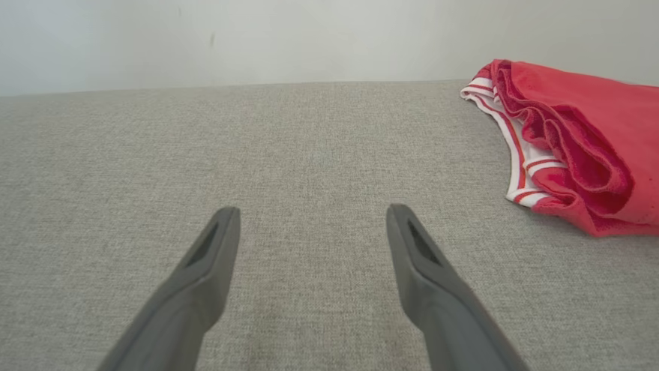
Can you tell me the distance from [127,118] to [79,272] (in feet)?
0.525

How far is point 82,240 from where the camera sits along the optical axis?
7.19 inches

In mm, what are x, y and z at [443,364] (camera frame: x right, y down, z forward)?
(22, 35, 72)

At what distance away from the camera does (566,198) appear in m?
0.180

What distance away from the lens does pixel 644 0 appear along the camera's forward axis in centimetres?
42.8

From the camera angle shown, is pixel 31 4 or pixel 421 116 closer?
pixel 421 116

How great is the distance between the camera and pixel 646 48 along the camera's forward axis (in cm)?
46.3

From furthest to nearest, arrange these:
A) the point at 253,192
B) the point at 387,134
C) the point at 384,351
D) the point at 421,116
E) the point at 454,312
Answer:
the point at 421,116 → the point at 387,134 → the point at 253,192 → the point at 384,351 → the point at 454,312

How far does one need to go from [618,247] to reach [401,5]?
1.185ft

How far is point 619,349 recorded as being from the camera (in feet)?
0.470

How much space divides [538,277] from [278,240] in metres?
0.122

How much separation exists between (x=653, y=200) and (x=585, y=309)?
2.36 inches

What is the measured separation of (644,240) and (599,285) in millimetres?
47

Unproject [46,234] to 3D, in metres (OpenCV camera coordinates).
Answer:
(-0.148, 0.026, 0.186)

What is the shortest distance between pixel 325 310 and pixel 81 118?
0.266 meters

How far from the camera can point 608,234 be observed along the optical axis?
18.0 centimetres

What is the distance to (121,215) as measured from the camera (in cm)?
19.7

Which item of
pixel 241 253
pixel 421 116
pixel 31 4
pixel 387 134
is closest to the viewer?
pixel 241 253

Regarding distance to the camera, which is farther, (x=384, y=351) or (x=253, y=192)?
(x=253, y=192)

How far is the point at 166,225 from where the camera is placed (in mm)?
190

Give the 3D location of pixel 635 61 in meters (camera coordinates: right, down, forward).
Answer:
(0.404, -0.164, 0.474)

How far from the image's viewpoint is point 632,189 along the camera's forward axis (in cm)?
16.2

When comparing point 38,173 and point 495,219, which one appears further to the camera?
point 38,173
